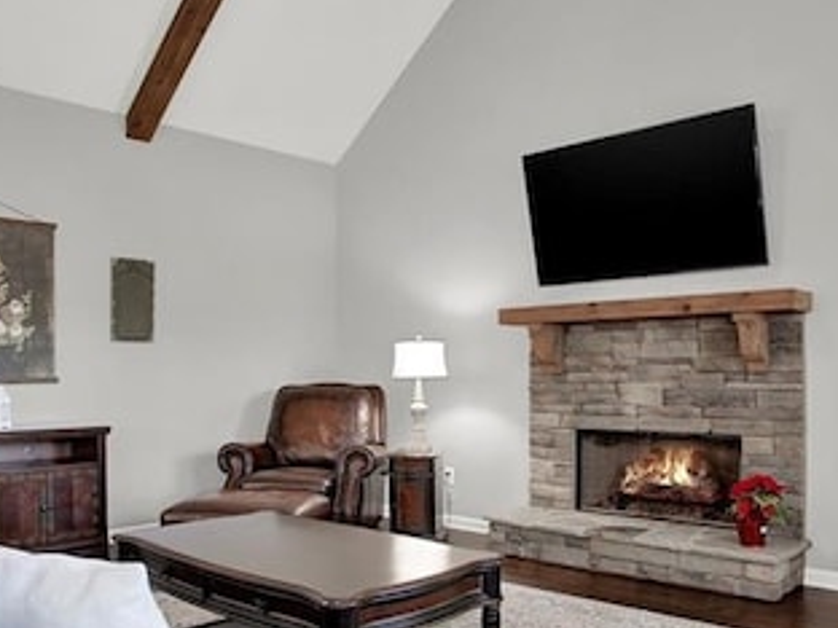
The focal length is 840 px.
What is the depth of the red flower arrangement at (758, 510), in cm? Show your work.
Endpoints: (758, 472), (758, 547)
True size ≈ 36.6 cm
Size in pixels = 547 - 472 = 75 px
Distance from the camera = focal length · true size / size in pixels = 840 · 36.6 / 75 = 409.9 cm
